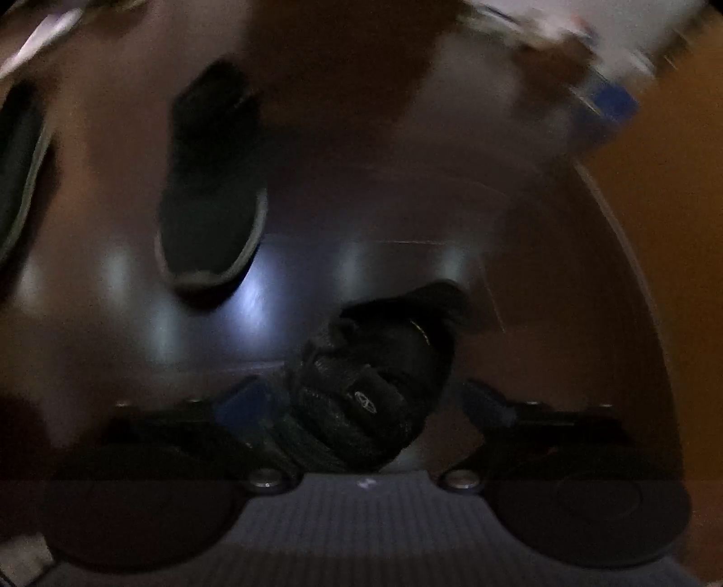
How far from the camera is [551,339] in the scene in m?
0.393

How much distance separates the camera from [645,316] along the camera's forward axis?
0.550 metres

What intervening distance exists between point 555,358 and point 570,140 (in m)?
0.858

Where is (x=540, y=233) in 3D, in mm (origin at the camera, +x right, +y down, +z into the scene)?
(298, -115, 489)

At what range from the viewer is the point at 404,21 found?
832mm

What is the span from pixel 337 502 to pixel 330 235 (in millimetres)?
307

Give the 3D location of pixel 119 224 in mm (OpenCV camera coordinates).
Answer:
(-234, -78, 265)

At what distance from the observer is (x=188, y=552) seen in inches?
1.39

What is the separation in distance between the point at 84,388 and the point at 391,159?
17.25 inches

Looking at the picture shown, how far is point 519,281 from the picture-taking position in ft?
1.362

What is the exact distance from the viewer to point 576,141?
860mm

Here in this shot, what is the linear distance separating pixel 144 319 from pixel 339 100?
1.376ft

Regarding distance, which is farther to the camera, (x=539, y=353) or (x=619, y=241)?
(x=619, y=241)

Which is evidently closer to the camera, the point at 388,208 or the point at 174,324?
the point at 174,324

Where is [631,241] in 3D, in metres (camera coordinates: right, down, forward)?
(0.634, -0.144, 0.588)

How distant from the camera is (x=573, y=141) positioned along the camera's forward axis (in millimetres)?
841

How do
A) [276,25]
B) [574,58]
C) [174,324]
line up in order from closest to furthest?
1. [174,324]
2. [276,25]
3. [574,58]

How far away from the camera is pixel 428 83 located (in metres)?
0.602

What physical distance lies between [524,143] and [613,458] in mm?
778

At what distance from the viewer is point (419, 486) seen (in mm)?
56

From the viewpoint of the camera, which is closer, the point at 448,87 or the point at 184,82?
the point at 184,82

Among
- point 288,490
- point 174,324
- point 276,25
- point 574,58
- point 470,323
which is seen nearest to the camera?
point 288,490

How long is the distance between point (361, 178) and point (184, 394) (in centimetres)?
30.7
